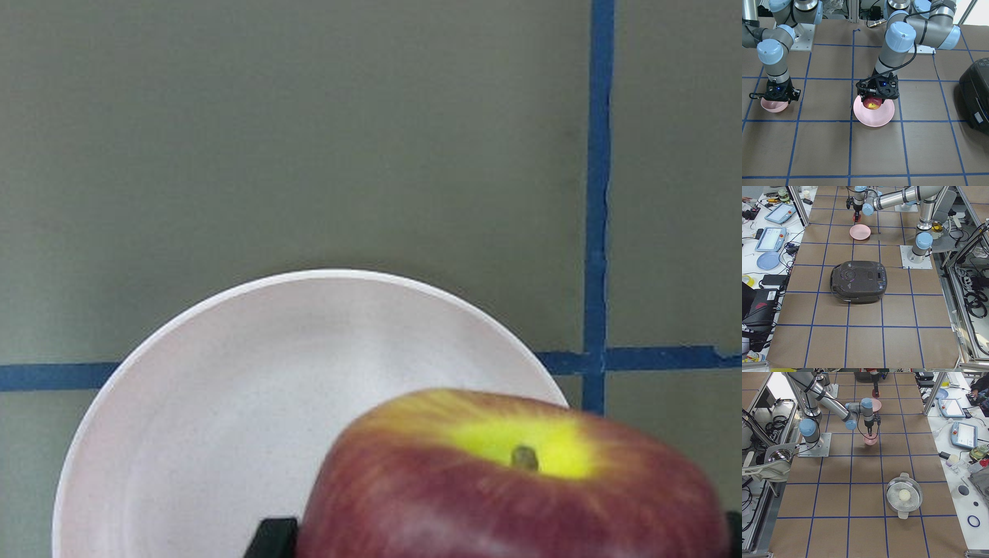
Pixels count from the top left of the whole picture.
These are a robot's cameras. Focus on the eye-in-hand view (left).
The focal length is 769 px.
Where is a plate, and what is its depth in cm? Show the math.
Location: (215, 446)
Endpoints: (51, 549), (468, 303)
Size in the image = √((468 − 51)² + (549 − 303)²) = 484 px
True size ≈ 16.7 cm
Depth = focal length × true size ÷ size in the image = 769 × 16.7 ÷ 484 = 26.5 cm
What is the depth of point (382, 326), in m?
0.29
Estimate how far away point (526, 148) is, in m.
0.30
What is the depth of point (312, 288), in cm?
27.2
